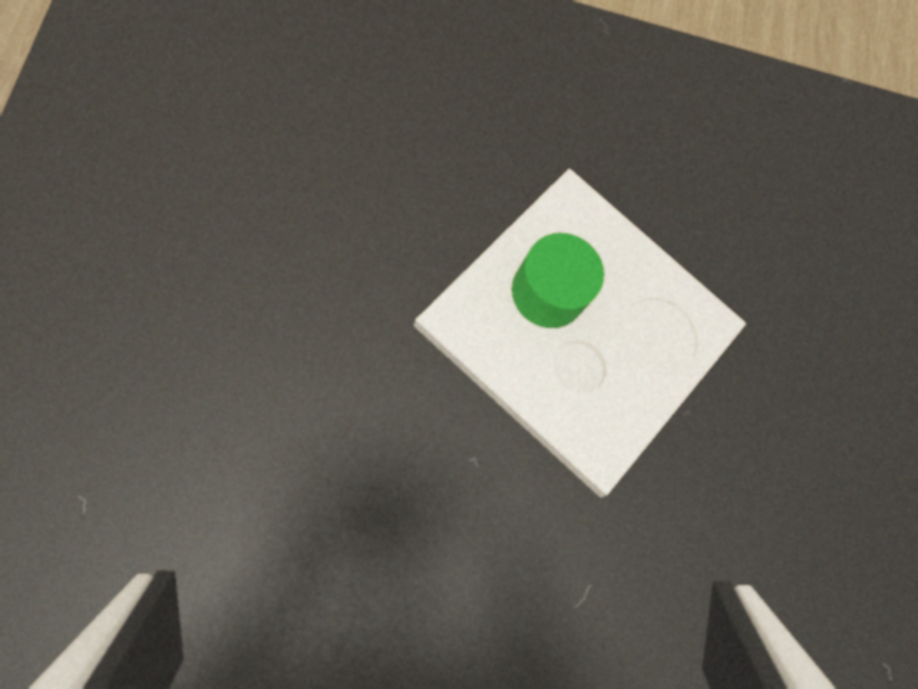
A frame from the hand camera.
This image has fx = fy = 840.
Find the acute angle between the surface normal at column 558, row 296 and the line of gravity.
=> Roughly 0 deg
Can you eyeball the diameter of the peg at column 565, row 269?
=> Roughly 4 centimetres
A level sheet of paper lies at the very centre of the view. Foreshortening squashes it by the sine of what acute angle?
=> Roughly 69 deg
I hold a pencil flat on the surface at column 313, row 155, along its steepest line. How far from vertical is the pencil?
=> Roughly 90 deg
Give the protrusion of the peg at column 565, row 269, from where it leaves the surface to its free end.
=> Roughly 3 centimetres
